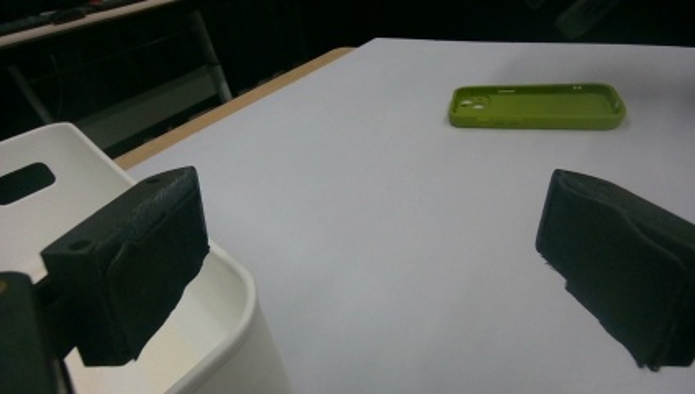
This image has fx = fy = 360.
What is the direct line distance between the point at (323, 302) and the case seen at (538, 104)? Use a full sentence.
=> The vector from the point at (323, 302) to the case seen at (538, 104) has a length of 31.2 cm.
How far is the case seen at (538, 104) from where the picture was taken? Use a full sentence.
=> The case seen at (538, 104) lies at roughly 37.4 cm from the camera.
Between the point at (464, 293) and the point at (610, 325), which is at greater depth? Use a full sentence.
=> Of the point at (464, 293) and the point at (610, 325), the one with the larger depth is the point at (464, 293).
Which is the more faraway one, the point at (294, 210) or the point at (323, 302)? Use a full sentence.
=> Between the point at (294, 210) and the point at (323, 302), the object deeper in the scene is the point at (294, 210).
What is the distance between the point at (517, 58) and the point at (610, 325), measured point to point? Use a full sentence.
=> The direct distance between the point at (517, 58) and the point at (610, 325) works out to 50.8 cm.
